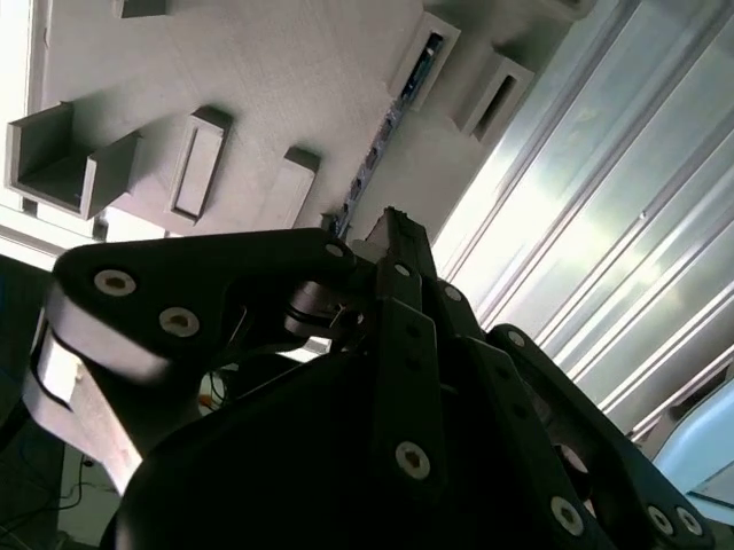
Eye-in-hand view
I need the actual distance from the point at column 326, row 248 to the point at column 200, row 221, not the on-screen one. Report lengths in inches. Round it. Digits only. 6
Along the viewing direction, how far away is the point at column 575, row 201? Report lengths in inches. Round it. Digits only. 10
Distance from camera to the point at column 37, row 159: does it exceed 4 in? True or false? true
